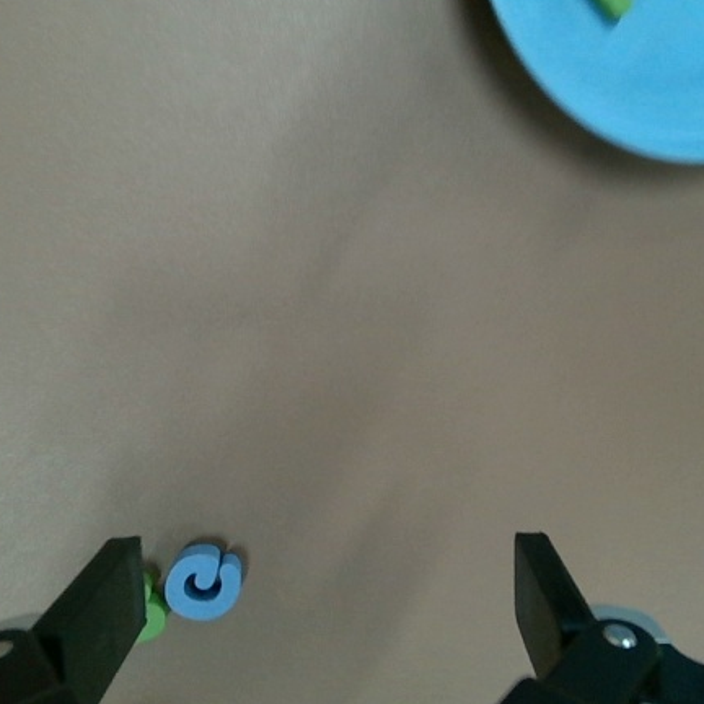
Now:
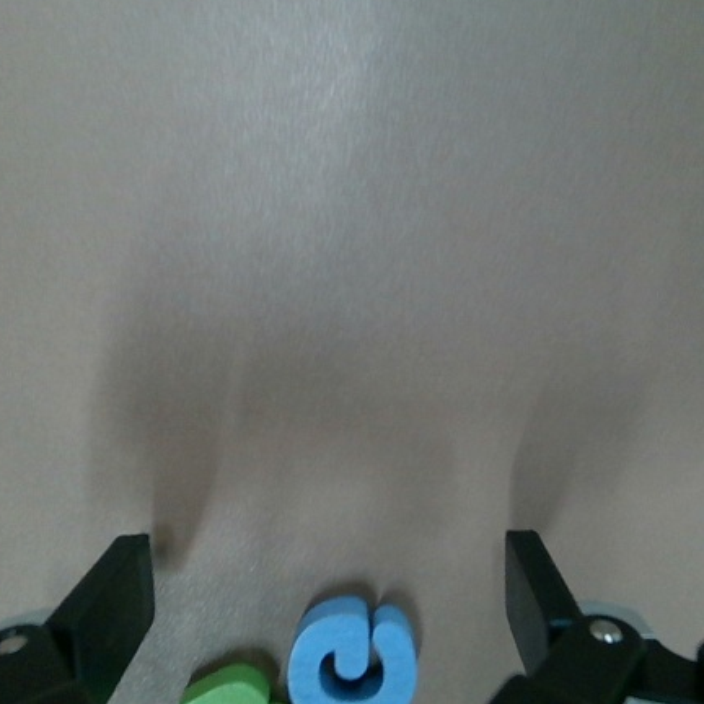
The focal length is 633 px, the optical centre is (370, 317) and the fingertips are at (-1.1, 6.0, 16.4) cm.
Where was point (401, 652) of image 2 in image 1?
[233, 580]
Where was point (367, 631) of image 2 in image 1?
[217, 565]
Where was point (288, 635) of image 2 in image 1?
[169, 558]
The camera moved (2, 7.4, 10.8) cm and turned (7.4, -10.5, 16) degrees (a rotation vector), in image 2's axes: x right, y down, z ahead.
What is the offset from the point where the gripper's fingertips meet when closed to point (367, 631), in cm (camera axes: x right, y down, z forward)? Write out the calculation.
In image 1: (217, 565)
Lens distortion: small
With the camera's turn undone = (217, 565) rotated by (-7.4, 10.5, -16) degrees = (417, 677)
Shift in x = 417 − 367 = 50 px
Pixels from centre = 417 − 370 = 47 px
Depth = (focal length × move right − pixels from centre × move ahead) ÷ shift = (633 × 2 − 47 × 10.8) ÷ 50 = (1266 − 507.6) ÷ 50 = 758.4 ÷ 50 = 15.2 cm
Right of the camera = (x − centre x) × depth ÷ focal length = (367 − 370) × 15.2 ÷ 633 = -0.1 cm
Down from the camera = (y − centre y) × depth ÷ focal length = (631 − 317) × 15.2 ÷ 633 = 7.5 cm
Offset = (right, down, depth) − fingertips = (-0.1, 7.5, 15.2) − (-1.1, 6.0, 16.4) = (1.0, 1.5, -1.2) cm
If I closed now, would that point be between the fingertips? maybe
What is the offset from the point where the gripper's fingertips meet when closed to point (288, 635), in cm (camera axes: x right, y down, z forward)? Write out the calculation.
In image 1: (169, 558)
Lens distortion: small
With the camera's turn undone = (169, 558) rotated by (-7.4, 10.5, -16) degrees = (368, 679)
Shift in x = 368 − 288 = 80 px
Pixels from centre = 368 − 370 = -2 px
Depth = (focal length × move right − pixels from centre × move ahead) ÷ shift = (633 × 2 − (-2) × 10.8) ÷ 80 = (1266 − (-21.6)) ÷ 80 = 1287.6 ÷ 80 = 16.1 cm
Right of the camera = (x − centre x) × depth ÷ focal length = (288 − 370) × 16.1 ÷ 633 = -2.1 cm
Down from the camera = (y − centre y) × depth ÷ focal length = (635 − 317) × 16.1 ÷ 633 = 8.1 cm
Offset = (right, down, depth) − fingertips = (-2.1, 8.1, 16.1) − (-1.1, 6.0, 16.4) = (-1.0, 2.1, -0.3) cm
If I closed now, would that point be between the fingertips? no
